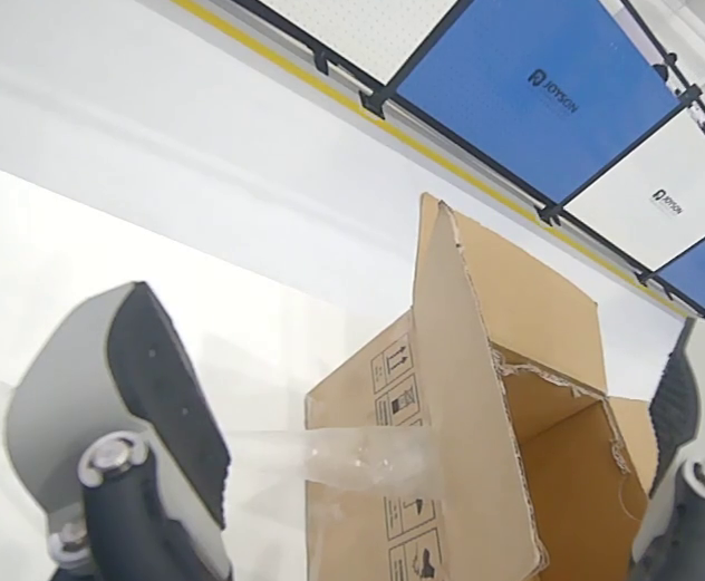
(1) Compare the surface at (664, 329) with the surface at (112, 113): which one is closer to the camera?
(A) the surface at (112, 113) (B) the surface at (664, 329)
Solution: A
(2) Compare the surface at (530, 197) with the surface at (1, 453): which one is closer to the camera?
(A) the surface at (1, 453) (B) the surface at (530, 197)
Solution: A
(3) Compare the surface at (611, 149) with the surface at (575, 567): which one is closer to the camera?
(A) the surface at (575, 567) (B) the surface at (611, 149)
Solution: A
